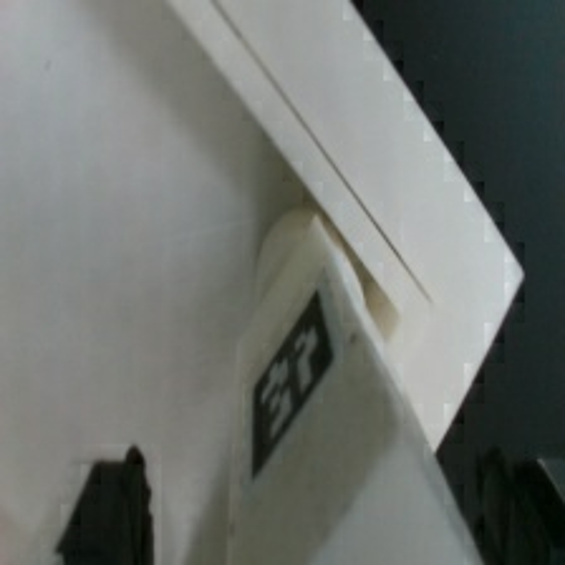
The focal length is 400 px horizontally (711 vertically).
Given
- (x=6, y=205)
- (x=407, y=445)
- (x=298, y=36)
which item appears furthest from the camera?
(x=6, y=205)

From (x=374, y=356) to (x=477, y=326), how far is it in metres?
0.07

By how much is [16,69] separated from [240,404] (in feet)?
0.31

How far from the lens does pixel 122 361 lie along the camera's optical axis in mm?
143

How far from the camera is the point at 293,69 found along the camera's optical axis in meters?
0.10

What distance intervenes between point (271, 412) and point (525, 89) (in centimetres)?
11.5

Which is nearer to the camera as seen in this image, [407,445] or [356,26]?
[407,445]

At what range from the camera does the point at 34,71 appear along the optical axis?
124 mm

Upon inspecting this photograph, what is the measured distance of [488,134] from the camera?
13.9cm

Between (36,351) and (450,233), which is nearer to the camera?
(450,233)

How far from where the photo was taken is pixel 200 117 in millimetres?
130

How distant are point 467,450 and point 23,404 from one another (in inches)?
6.65

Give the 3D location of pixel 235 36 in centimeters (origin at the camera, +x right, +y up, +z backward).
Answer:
(-1.3, 3.5, -10.1)

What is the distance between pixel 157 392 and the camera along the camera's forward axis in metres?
0.15

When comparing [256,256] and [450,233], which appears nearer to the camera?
[450,233]

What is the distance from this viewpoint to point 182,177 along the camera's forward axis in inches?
5.24

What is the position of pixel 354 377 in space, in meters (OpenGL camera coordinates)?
(0.011, -0.009, -0.064)

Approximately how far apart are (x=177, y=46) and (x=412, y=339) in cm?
8.9

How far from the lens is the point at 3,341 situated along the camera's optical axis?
13.9cm

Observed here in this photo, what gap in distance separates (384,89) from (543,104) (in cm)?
7.1

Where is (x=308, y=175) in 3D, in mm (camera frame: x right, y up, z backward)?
(6, 16, -109)

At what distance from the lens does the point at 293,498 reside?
6.1 cm

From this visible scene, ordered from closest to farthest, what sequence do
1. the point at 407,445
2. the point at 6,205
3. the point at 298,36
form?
1. the point at 407,445
2. the point at 298,36
3. the point at 6,205
